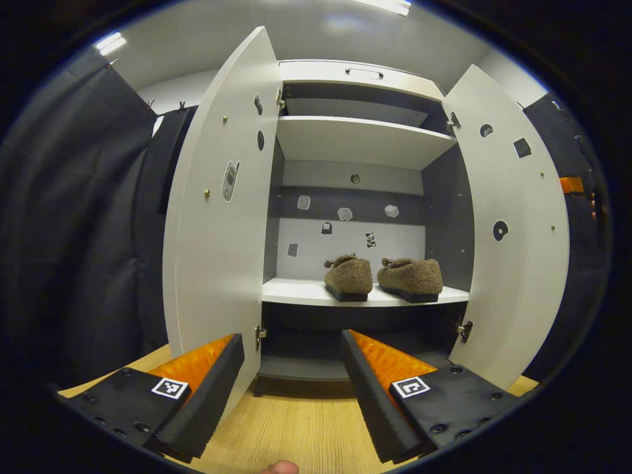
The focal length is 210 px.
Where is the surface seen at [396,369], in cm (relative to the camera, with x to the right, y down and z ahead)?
(4.5, 7.8, 8.5)

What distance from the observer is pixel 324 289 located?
0.497 meters

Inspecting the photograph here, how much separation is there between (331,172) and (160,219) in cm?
79.2

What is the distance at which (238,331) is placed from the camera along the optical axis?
25.4 cm

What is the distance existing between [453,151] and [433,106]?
19.0 centimetres

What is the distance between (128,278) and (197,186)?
86.4 centimetres

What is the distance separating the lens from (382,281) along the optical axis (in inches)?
18.27

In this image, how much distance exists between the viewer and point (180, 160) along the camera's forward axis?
13.0cm

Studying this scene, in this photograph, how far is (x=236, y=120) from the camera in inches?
7.88

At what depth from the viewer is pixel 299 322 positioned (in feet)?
2.137

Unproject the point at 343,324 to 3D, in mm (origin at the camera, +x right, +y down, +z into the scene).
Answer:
(99, 335, 653)

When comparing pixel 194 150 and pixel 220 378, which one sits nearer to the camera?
pixel 220 378

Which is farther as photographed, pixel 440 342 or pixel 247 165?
pixel 440 342

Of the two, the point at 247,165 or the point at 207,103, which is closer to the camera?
the point at 207,103

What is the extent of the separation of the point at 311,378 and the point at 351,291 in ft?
0.776

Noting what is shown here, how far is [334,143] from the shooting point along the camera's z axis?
555mm

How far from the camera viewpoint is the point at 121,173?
0.578 meters

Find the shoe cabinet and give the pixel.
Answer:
[354, 74]
